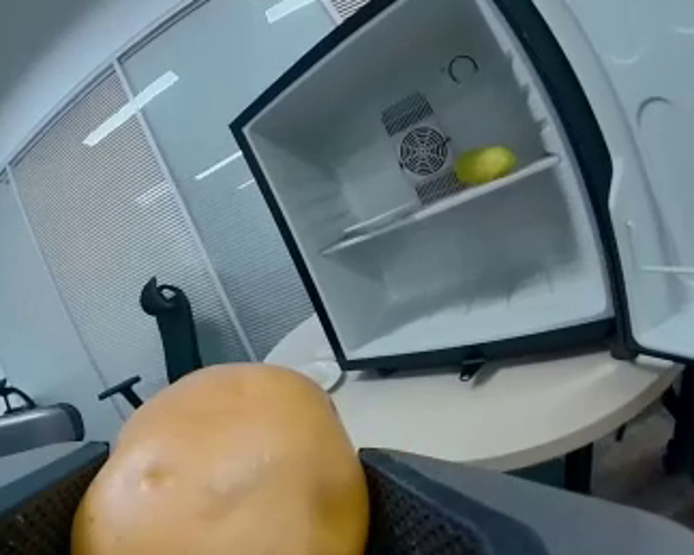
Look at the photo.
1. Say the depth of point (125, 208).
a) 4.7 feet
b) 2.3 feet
a) 4.7 feet
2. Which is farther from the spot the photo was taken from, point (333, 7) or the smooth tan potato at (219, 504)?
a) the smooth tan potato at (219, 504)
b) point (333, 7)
b) point (333, 7)
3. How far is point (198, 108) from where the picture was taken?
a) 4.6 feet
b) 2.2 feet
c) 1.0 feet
a) 4.6 feet
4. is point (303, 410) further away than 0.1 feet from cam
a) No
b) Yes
b) Yes
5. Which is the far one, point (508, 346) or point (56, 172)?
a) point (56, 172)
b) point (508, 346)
a) point (56, 172)
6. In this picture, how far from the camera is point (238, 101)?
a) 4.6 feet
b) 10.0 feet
a) 4.6 feet
